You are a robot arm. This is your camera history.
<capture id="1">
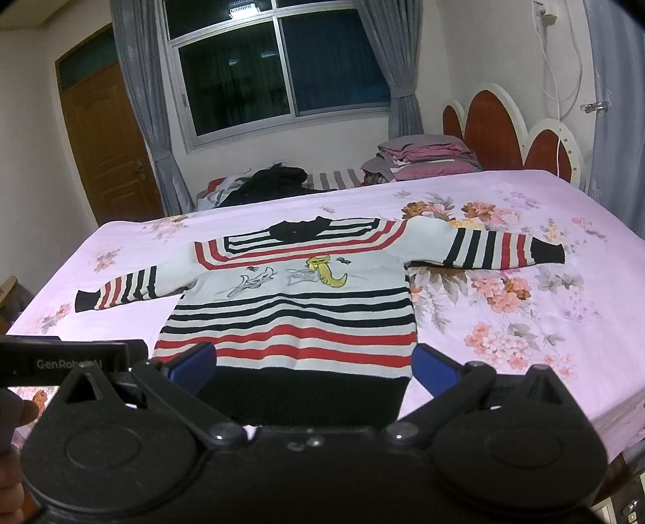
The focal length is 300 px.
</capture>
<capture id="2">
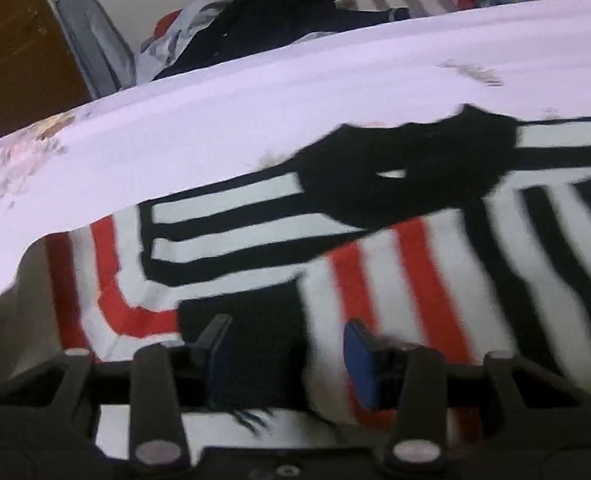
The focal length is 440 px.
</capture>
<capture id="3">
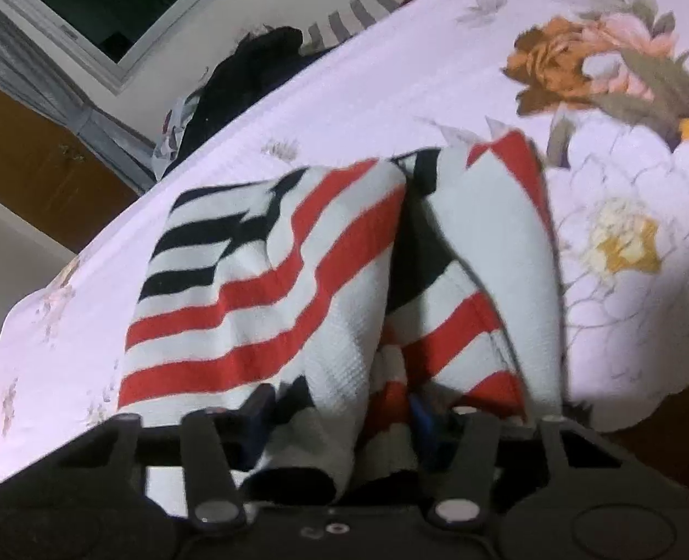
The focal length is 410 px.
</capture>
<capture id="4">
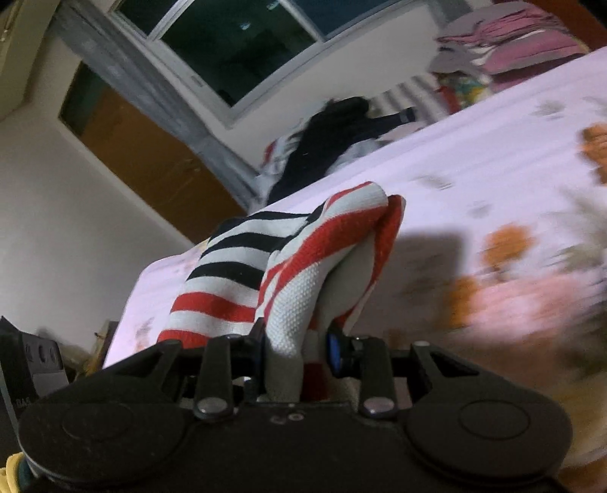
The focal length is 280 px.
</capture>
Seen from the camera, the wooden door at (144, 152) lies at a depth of 201 cm.
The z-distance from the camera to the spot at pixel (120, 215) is 228 cm.
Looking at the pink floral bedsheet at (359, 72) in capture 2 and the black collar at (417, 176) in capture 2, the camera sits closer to the black collar.
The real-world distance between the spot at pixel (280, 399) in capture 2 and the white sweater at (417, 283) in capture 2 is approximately 8 cm.
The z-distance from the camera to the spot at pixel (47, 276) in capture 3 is 224 cm.
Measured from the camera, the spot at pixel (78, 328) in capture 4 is 166 cm away.
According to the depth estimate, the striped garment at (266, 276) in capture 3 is 19 cm from the camera.
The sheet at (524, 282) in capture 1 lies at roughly 45 cm from the camera.
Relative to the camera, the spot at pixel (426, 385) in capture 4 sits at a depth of 6 cm.
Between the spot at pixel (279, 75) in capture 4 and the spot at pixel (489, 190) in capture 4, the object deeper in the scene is the spot at pixel (279, 75) in capture 4.
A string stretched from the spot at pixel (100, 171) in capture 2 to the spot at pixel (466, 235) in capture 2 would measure 35 cm.
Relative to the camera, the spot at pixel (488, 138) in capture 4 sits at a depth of 29 cm.
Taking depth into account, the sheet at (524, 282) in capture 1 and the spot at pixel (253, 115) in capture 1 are 221 cm apart.
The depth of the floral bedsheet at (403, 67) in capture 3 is 31 cm.
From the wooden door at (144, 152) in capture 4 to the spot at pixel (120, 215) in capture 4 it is 68 cm.
